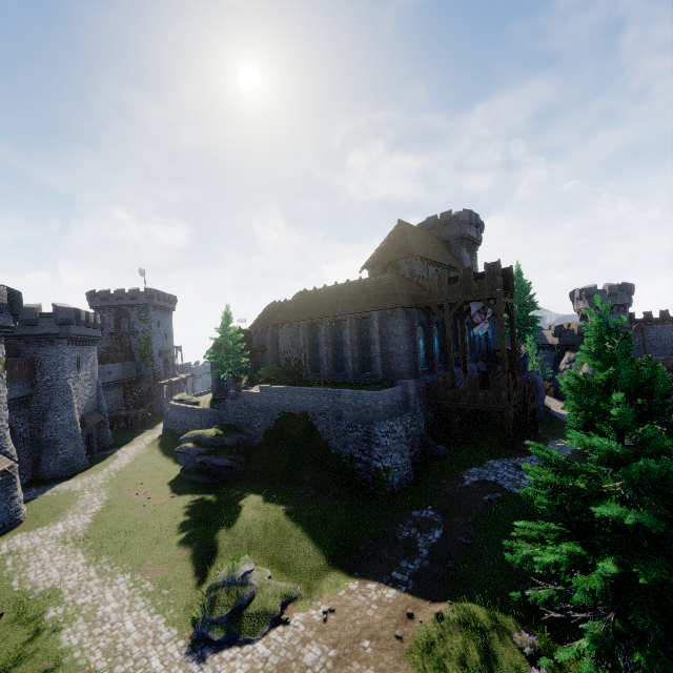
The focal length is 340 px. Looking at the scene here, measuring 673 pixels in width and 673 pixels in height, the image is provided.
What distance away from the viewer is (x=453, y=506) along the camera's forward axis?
1811 centimetres

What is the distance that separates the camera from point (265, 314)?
143 ft

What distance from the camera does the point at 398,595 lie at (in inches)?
564

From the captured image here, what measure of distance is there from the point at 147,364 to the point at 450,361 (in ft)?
184

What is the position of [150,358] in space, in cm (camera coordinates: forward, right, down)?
(6150, -3392, 394)

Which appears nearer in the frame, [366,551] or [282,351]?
[366,551]

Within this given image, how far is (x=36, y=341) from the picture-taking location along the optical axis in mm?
33906

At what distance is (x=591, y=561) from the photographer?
777 centimetres

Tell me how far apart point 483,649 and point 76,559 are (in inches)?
853

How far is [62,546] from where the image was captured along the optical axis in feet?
68.7

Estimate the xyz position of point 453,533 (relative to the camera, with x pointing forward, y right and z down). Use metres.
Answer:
(16.34, 5.69, 9.58)

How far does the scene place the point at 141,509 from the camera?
2522 cm

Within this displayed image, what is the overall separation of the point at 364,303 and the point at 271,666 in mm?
22756

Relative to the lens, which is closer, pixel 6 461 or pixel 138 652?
pixel 138 652

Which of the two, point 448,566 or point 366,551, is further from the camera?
point 366,551

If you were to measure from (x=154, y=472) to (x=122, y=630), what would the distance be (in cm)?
2067

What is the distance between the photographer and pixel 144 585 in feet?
55.4

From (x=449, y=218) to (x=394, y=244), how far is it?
46.8ft

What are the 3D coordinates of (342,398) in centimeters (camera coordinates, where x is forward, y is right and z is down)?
(2475, 43, 452)

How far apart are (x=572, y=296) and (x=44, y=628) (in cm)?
7280

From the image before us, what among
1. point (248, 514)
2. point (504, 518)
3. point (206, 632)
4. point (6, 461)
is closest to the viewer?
point (206, 632)

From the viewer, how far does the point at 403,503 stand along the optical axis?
19.5 m

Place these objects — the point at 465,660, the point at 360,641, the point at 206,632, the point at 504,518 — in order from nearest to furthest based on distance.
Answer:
1. the point at 465,660
2. the point at 360,641
3. the point at 206,632
4. the point at 504,518
